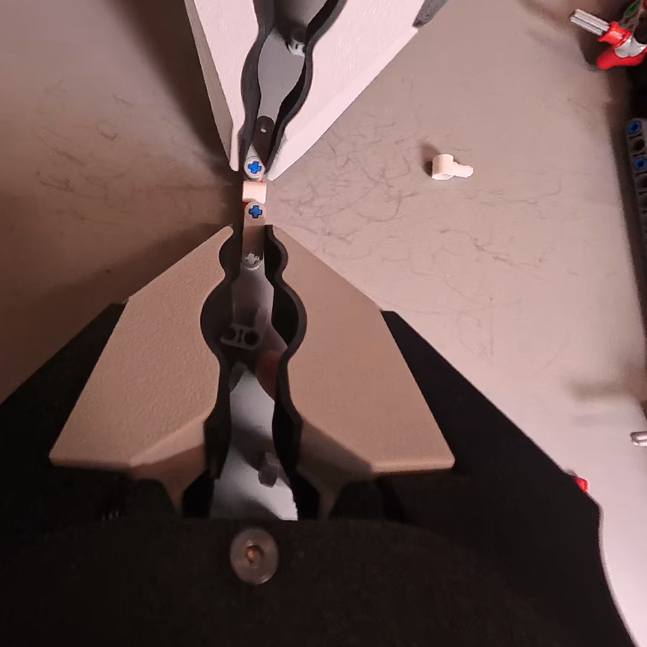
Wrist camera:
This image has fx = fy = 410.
pixel (378, 386) depth value ... 3.2 inches.
pixel (293, 453) depth estimate ... 3.2 inches.
pixel (433, 496)–pixel (341, 362) distance ... 1.1 inches.
